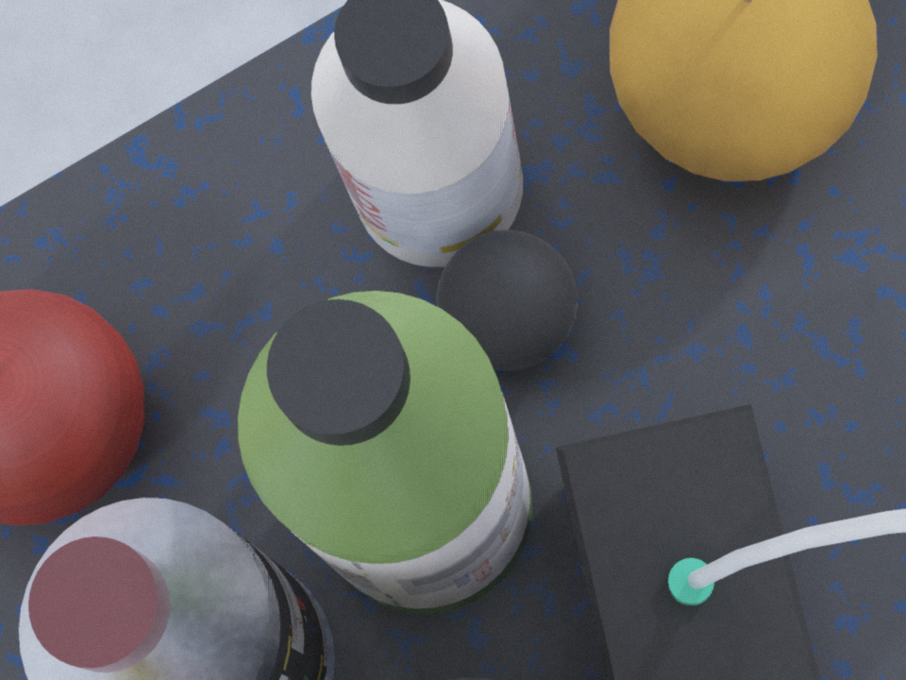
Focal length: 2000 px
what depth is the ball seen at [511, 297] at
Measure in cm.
Its depth is about 58.6 centimetres.
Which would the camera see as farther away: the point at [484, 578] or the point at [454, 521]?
The point at [484, 578] is further.
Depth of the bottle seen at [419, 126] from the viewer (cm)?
Its depth is about 53.6 centimetres.
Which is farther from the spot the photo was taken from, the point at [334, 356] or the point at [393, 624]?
The point at [393, 624], I'd say.
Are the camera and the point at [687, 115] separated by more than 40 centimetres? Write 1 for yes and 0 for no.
1
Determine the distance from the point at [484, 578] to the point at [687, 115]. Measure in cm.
I get 14.6 centimetres.
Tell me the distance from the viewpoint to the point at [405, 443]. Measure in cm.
Maybe 45.5 centimetres.
